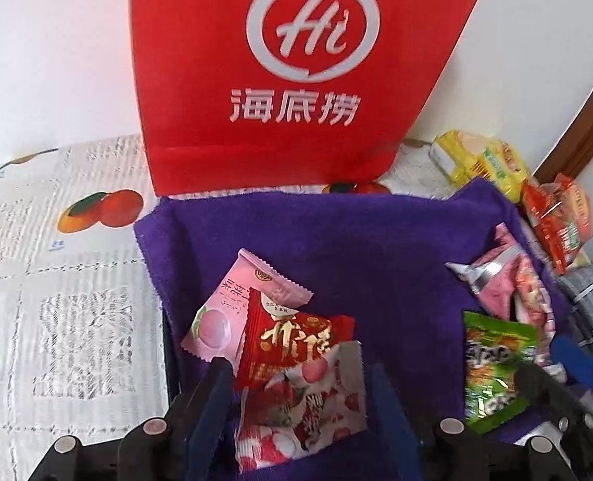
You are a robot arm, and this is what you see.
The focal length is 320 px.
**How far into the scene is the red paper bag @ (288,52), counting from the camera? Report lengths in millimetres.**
180 mm, roughly.

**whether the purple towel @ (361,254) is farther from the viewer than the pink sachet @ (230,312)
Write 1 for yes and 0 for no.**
1

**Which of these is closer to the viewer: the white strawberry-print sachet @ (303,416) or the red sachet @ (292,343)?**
The white strawberry-print sachet is closer to the camera.

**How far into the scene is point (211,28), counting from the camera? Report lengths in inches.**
I'd estimate 6 in.

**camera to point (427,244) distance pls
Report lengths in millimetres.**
270 mm, roughly.

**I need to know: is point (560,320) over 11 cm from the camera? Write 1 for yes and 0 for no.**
1

